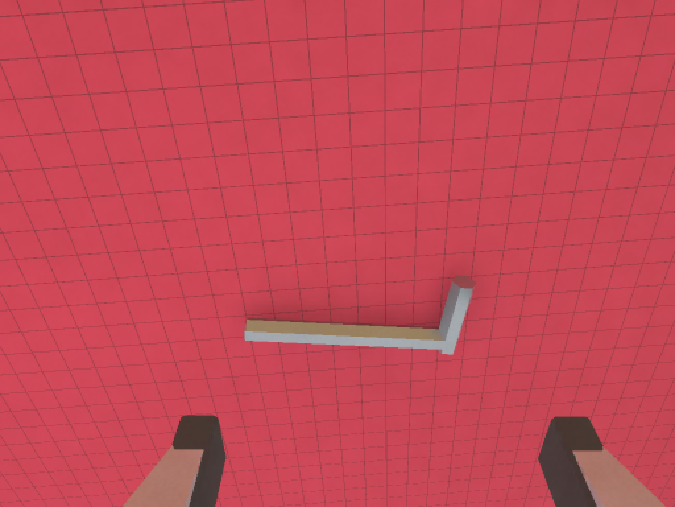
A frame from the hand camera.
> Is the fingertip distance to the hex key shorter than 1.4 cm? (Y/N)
N
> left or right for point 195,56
Left
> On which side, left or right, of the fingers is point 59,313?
Left
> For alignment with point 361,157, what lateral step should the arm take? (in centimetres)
Left by 0.5 cm
